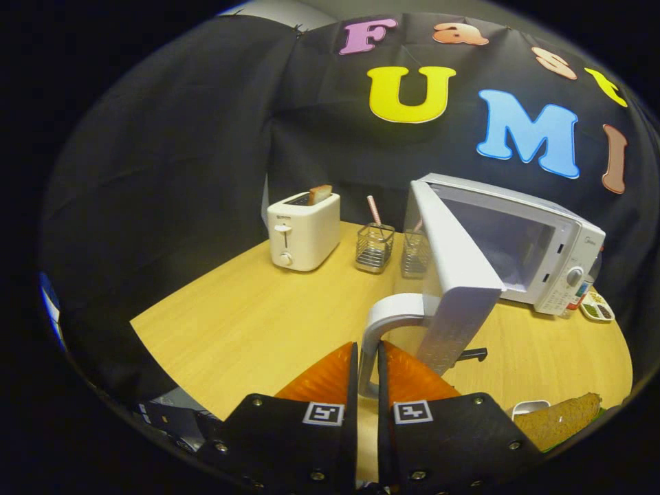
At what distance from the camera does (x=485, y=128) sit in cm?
47.9

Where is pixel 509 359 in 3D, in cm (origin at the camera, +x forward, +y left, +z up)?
(23.2, -27.9, -21.0)

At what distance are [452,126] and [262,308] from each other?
0.78 m

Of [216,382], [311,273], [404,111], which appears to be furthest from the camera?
[404,111]

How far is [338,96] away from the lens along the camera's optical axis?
2.253 ft

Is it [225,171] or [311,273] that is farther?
[225,171]

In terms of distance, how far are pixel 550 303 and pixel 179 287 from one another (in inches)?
46.32

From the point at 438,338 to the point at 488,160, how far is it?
2.297ft

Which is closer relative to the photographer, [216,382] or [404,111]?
[216,382]

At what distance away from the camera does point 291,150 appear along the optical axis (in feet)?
2.89

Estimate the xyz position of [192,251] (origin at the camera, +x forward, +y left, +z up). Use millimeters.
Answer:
(787, 557, -10)

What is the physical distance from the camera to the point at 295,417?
5.9cm

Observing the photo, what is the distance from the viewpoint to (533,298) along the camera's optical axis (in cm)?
32.2

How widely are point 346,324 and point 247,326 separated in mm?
177

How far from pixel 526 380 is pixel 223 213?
1.08 metres

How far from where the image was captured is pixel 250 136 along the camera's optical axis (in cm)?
81.1

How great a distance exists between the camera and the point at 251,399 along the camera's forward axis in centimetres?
6.8

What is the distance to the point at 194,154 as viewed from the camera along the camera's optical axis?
0.65 m

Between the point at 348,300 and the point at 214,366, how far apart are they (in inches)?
11.42

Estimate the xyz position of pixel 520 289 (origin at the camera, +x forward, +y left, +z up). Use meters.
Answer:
(0.343, -0.398, -0.099)

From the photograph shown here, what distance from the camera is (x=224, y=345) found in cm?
31.6

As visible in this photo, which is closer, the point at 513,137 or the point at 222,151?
the point at 513,137

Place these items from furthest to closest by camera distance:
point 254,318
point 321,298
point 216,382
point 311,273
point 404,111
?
point 404,111
point 311,273
point 321,298
point 254,318
point 216,382
